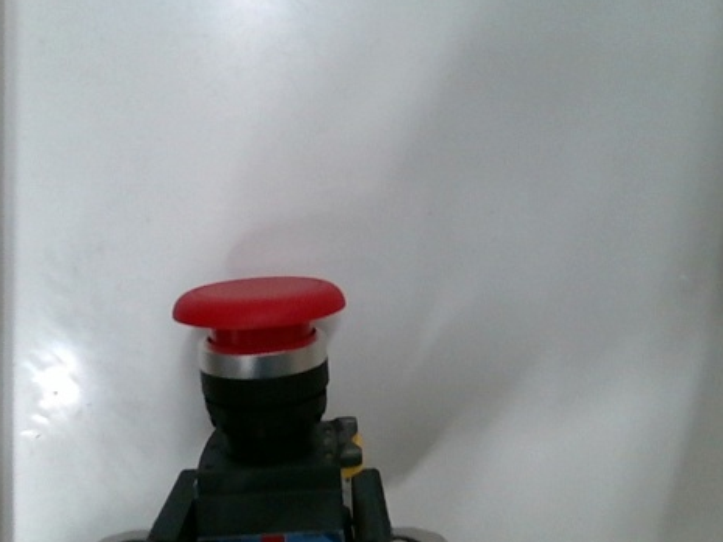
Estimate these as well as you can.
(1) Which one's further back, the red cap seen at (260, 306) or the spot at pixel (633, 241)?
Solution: The farther one is the spot at pixel (633, 241).
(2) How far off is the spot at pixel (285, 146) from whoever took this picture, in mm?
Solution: That's 169 mm.
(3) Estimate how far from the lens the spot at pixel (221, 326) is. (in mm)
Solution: Roughly 139 mm from the viewpoint.
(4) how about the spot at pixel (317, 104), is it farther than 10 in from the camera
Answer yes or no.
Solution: No.
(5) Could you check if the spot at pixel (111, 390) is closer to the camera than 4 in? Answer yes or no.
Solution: No.
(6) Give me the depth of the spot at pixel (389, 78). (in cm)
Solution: Approximately 16.9 cm.
